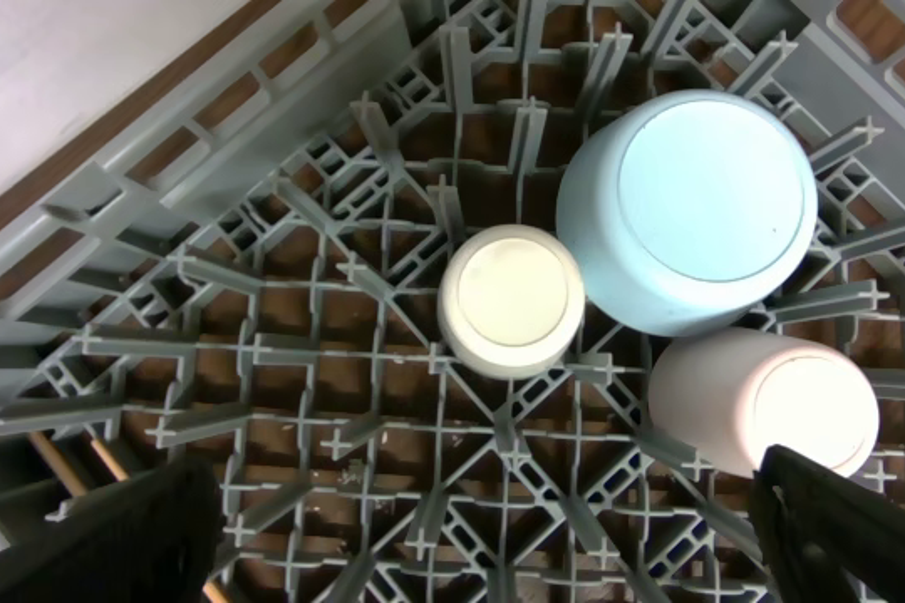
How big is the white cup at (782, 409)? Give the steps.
True size ≈ 10.2 cm
Edge pixels: (649, 385), (876, 427)
Apparent size = √((876 - 649)² + (427 - 385)²) = 231 px
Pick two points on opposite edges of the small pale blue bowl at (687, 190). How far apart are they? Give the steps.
True size ≈ 10.1 cm
Edge pixels: (638, 107), (741, 314)
Apparent size = √((741 - 638)² + (314 - 107)²) = 231 px
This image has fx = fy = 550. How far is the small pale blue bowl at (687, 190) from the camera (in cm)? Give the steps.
Distance = focal length · true size / apparent size = 550 · 10.1 / 231 = 24.0 cm
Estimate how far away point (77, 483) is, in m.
0.306
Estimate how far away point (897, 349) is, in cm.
30.9
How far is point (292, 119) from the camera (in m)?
0.300
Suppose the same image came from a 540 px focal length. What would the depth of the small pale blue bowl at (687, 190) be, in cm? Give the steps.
Distance = focal length · true size / apparent size = 540 · 10.1 / 231 = 23.6 cm
